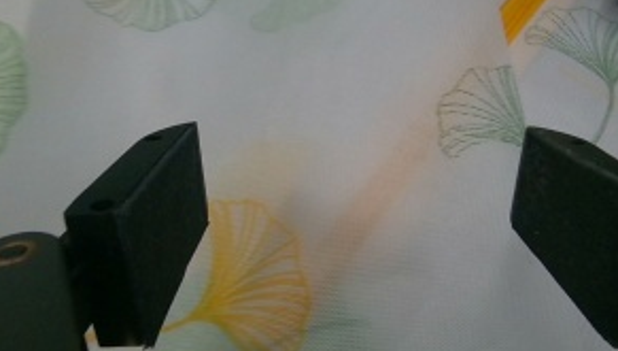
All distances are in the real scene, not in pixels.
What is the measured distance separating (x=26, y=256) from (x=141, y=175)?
2.1cm

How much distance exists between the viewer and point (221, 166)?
0.146 m

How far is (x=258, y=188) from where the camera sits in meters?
0.142

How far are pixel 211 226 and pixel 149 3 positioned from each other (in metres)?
0.095

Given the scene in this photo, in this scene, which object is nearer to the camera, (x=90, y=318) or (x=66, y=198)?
(x=90, y=318)

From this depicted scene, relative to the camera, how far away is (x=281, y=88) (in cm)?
15.6

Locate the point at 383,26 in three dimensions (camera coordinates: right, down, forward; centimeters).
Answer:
(2.7, -5.3, 16.3)

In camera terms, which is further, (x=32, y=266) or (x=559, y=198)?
(x=559, y=198)

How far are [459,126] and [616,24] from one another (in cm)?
7.2

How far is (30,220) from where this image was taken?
0.472 feet

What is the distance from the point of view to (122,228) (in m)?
0.073

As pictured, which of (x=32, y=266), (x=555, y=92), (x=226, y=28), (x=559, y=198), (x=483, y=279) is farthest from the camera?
(x=226, y=28)

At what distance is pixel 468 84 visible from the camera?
15.1cm

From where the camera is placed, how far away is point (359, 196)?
13.9cm

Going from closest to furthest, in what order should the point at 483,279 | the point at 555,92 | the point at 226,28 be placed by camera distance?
the point at 483,279 → the point at 555,92 → the point at 226,28

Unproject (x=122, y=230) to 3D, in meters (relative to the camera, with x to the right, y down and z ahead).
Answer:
(-0.029, 0.009, 0.073)

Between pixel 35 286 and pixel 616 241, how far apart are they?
90mm

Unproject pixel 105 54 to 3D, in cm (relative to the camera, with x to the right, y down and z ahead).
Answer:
(-7.3, -4.4, 16.8)

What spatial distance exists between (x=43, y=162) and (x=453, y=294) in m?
0.132

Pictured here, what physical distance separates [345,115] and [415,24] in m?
0.045

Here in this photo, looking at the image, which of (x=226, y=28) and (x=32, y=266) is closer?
(x=32, y=266)

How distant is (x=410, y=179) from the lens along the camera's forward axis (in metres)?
0.139

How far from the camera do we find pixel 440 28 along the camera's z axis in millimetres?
161
